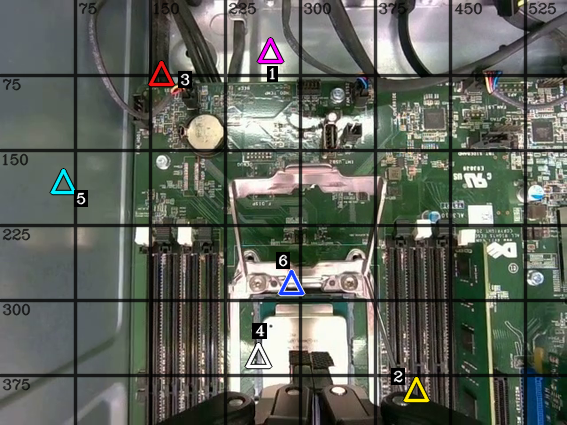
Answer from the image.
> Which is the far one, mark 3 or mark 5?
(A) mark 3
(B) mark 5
(A)
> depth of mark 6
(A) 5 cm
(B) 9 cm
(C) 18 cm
(C)
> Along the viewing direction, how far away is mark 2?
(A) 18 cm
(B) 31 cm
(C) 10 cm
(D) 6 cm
(A)
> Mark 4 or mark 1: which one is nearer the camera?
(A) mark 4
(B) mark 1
(A)
